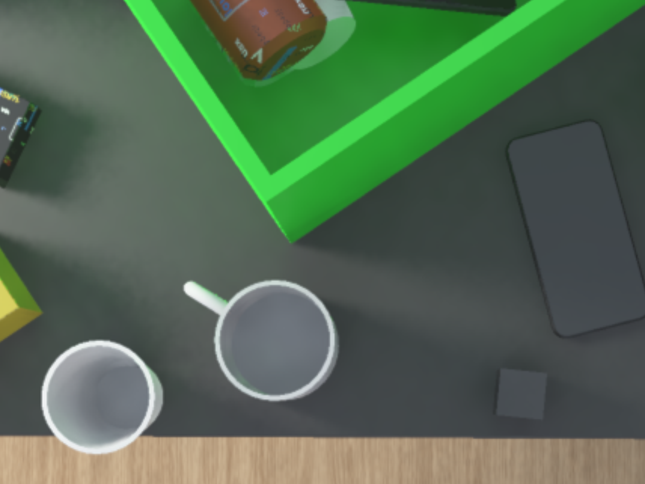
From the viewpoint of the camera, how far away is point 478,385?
1.017m

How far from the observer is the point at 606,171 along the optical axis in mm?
1022

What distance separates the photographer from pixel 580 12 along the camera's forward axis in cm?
89.8

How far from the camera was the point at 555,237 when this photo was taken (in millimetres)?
1019

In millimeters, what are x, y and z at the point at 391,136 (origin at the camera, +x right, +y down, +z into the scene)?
(43, -66, 879)

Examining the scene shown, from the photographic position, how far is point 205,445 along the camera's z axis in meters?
1.853

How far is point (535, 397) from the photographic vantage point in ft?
3.221

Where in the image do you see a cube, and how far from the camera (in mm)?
[520, 394], 983 mm

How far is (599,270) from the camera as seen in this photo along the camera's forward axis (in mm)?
1014

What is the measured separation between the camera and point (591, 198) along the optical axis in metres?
1.021

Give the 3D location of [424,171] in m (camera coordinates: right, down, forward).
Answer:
(0.076, -0.053, 1.037)
